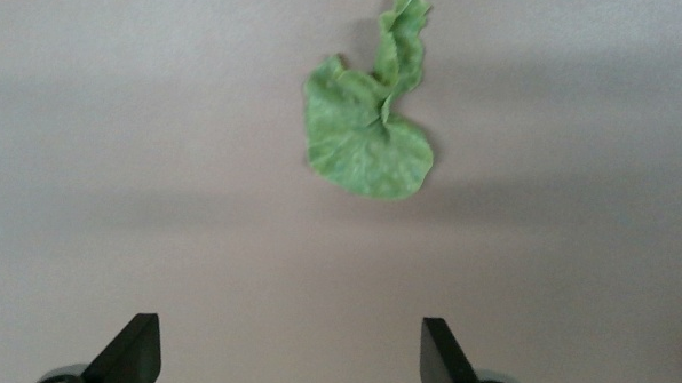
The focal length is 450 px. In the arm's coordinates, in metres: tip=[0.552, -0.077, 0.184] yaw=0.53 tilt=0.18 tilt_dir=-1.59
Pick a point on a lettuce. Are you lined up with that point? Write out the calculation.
Lettuce: pixel (369, 126)
Where the gripper would land: (328, 193)
Error right in the image ≈ 0.030 m
Error up in the image ≈ 0.054 m
Image right, in the arm's axes = (cos(yaw), sin(yaw)) = (cos(0.53), sin(0.53)) = (0.863, 0.506)
Image up, in the arm's axes = (-sin(yaw), cos(yaw)) = (-0.506, 0.863)
Move = error right × image right + error up × image up = 0.030 × (0.863, 0.506) + 0.054 × (-0.506, 0.863) = (-0.001, 0.062) m
Goal = tip + move = (0.552, -0.077) + (-0.001, 0.062) = (0.551, -0.015) m
Distance to move = √((-0.001)² + 0.062²) = 0.062 m
Lined up (within 0.02 m)? 0.062 ≥ 0.02, so no
